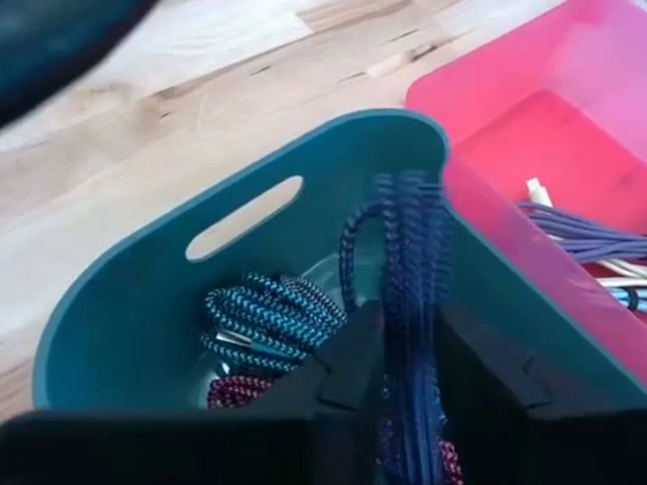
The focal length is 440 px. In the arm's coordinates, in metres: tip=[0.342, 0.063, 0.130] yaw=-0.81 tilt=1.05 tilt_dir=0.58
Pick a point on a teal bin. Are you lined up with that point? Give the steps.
Teal bin: pixel (150, 379)
Spot straight below the gripper: (411, 323)
Gap right in the picture ≈ -0.069 m
Gap up in the picture ≈ 0.005 m, ignoring height (the point only appears below the landing spot because of the viewpoint)
Picture right, in the arm's axes = (cos(yaw), sin(yaw)) = (cos(-0.81), sin(-0.81)) = (0.689, -0.724)
Picture up, in the arm's axes = (-sin(yaw), cos(yaw)) = (0.724, 0.689)
Move = gap right × picture right + gap up × picture up = -0.069 × (0.689, -0.724) + 0.005 × (0.724, 0.689) = (-0.044, 0.053) m
New position = tip + move = (0.342, 0.063) + (-0.044, 0.053) = (0.298, 0.116) m
Length of the move = √((-0.044)² + 0.053²) = 0.069 m
Lined up (within 0.02 m)? 0.069 ≥ 0.02, so no
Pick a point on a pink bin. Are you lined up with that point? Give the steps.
Pink bin: pixel (588, 105)
Spot straight below the gripper: (411, 323)
Gap right in the picture ≈ 0.162 m
Gap up in the picture ≈ 0.217 m
Picture right, in the arm's axes = (cos(yaw), sin(yaw)) = (cos(-0.81), sin(-0.81)) = (0.689, -0.724)
Picture up, in the arm's axes = (-sin(yaw), cos(yaw)) = (0.724, 0.689)
Move = gap right × picture right + gap up × picture up = 0.162 × (0.689, -0.724) + 0.217 × (0.724, 0.689) = (0.269, 0.032) m
New position = tip + move = (0.342, 0.063) + (0.269, 0.032) = (0.611, 0.095) m
Length of the move = √(0.269² + 0.032²) = 0.271 m
Lined up (within 0.02 m)? 0.271 ≥ 0.02, so no
